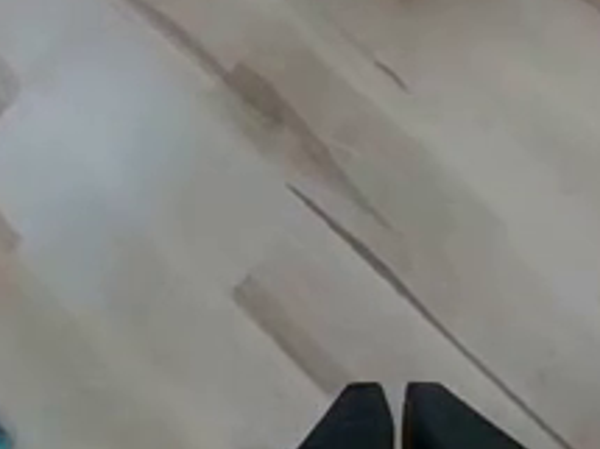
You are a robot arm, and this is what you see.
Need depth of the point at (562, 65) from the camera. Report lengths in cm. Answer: approximately 32.2 cm
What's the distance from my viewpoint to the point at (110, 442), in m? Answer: approximately 0.332 m
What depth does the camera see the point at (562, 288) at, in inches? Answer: approximately 11.9 in
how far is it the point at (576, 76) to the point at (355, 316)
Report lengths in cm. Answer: approximately 11.5 cm
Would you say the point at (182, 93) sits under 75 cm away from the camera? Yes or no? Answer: yes
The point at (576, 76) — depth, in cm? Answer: approximately 31.9 cm
